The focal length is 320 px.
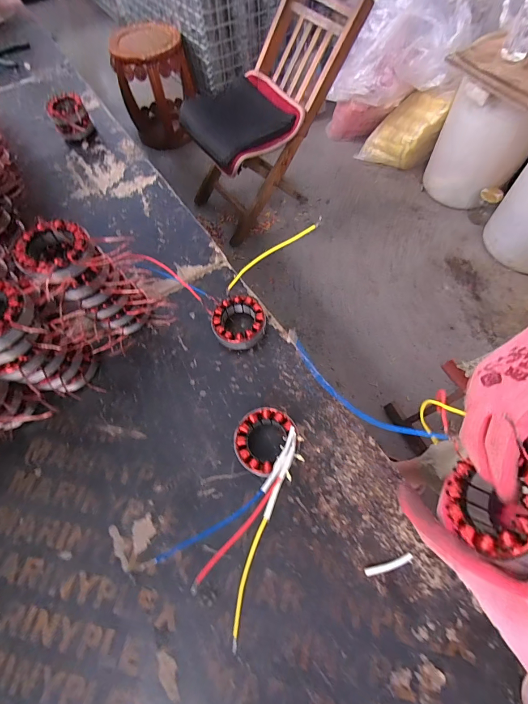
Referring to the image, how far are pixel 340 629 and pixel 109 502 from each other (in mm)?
329

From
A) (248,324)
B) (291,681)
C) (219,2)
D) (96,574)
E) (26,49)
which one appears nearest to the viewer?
(291,681)

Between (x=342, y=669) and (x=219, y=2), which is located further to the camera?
(x=219, y=2)

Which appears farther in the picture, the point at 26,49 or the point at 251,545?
the point at 26,49

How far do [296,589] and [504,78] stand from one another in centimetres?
140.1

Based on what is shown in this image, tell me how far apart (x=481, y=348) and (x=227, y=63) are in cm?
158.4

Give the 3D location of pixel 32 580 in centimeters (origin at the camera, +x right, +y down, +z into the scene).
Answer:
(-29.1, 28.9, 40.3)

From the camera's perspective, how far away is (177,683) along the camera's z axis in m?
0.352

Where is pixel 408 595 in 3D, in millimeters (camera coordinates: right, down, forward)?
(172, 289, 380)

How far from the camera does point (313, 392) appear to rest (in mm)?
495

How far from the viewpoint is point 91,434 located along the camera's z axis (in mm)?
481

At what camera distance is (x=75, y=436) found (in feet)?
1.574

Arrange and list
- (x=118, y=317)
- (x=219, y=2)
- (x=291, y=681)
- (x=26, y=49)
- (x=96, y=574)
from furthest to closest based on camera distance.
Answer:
(x=219, y=2) → (x=26, y=49) → (x=118, y=317) → (x=96, y=574) → (x=291, y=681)

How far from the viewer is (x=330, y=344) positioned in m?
1.145

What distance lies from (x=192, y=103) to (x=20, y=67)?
506 mm

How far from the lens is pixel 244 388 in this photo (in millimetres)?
502

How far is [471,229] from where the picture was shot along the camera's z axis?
4.316ft

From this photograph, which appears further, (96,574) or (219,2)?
(219,2)

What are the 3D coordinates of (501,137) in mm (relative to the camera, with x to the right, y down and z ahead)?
(798, -721, 1075)

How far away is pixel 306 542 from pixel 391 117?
5.559 feet

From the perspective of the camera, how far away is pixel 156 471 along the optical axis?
0.454m

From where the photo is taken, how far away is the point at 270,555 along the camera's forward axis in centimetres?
40.4

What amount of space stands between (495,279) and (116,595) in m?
1.476
